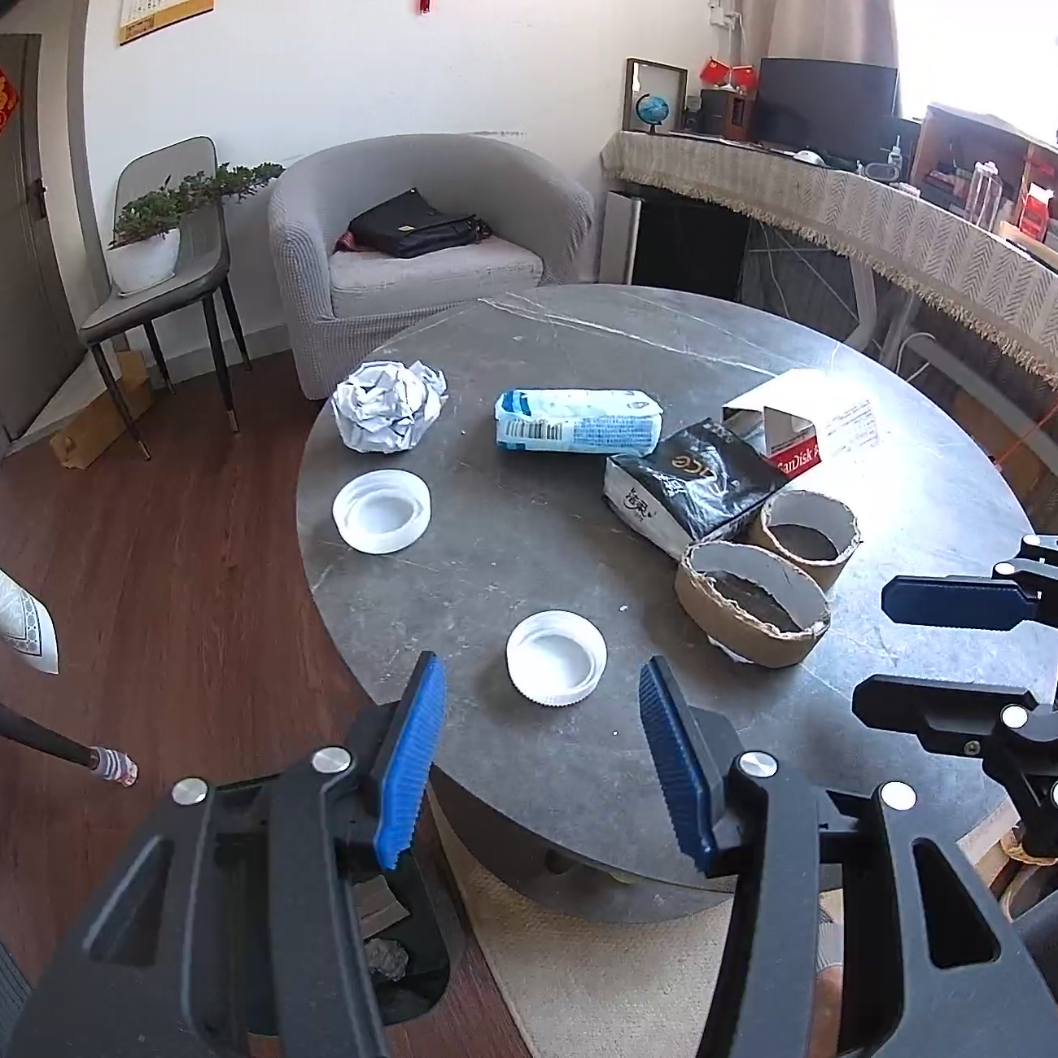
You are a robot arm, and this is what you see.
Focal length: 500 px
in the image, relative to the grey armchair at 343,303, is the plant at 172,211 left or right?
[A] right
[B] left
[B] left
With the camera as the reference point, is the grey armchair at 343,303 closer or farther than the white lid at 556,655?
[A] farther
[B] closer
[A] farther
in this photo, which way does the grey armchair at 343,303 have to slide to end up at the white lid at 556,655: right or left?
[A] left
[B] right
[B] right
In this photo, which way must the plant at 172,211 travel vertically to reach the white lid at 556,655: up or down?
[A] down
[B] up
[A] down
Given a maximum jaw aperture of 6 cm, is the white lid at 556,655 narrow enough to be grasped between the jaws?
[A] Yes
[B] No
[A] Yes
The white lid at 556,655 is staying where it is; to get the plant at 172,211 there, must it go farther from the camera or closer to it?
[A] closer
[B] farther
[A] closer
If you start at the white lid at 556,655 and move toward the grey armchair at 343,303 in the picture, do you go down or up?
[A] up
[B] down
[A] up
